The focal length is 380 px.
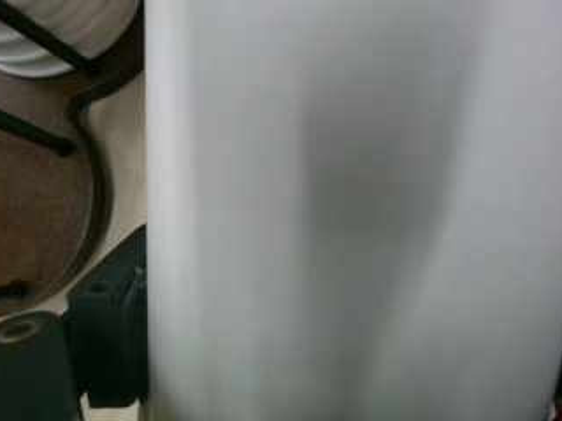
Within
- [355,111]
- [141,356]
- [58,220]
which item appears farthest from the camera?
[58,220]

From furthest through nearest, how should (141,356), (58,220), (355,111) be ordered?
1. (58,220)
2. (141,356)
3. (355,111)

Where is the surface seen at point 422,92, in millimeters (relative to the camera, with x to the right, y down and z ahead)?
(17, -14, 46)

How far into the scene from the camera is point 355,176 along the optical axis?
0.048 meters

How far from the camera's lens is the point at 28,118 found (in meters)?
0.175

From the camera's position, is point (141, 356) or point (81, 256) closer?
point (141, 356)

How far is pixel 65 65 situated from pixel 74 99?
1.4 cm

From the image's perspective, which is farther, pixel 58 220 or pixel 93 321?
pixel 58 220

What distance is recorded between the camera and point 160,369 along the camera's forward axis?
2.52 inches

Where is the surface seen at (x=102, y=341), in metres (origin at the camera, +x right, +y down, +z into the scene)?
(-0.031, 0.023, 0.067)

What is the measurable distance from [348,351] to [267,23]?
45 millimetres

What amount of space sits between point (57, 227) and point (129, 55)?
0.274ft

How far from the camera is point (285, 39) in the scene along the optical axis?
46 millimetres

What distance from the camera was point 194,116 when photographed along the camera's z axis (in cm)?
5.1

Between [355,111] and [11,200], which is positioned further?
[11,200]

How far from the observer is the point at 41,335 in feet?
0.204

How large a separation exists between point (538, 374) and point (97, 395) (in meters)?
0.075

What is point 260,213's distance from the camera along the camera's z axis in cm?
5.0

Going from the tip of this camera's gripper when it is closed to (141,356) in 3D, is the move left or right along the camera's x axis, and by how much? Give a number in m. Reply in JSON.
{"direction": "left", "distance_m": 0.040}

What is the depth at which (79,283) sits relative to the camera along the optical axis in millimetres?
70

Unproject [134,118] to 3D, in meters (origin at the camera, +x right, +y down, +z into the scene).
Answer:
(-0.070, -0.044, 0.184)

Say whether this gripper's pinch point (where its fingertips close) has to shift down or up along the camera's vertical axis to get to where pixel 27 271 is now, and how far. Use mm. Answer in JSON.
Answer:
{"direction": "down", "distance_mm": 19}

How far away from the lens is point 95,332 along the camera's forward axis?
6.7cm

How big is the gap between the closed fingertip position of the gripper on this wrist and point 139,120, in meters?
0.119

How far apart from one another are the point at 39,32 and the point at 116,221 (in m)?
0.081

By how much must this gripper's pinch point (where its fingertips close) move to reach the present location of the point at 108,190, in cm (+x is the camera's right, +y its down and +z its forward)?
(-9.5, -1.7, 6.9)

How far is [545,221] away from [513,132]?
0.045 ft
